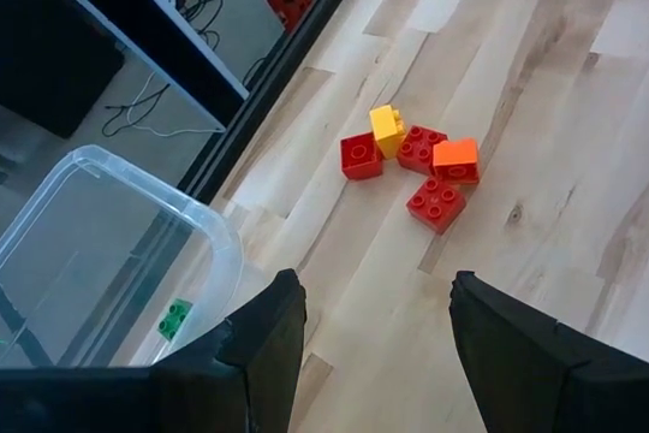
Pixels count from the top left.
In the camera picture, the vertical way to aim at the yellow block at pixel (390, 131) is up.
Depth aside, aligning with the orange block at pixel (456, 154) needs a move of seven centimetres to the right and zero centimetres up.
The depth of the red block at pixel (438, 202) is twenty-nine centimetres.
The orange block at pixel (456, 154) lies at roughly twenty-nine centimetres from the camera.
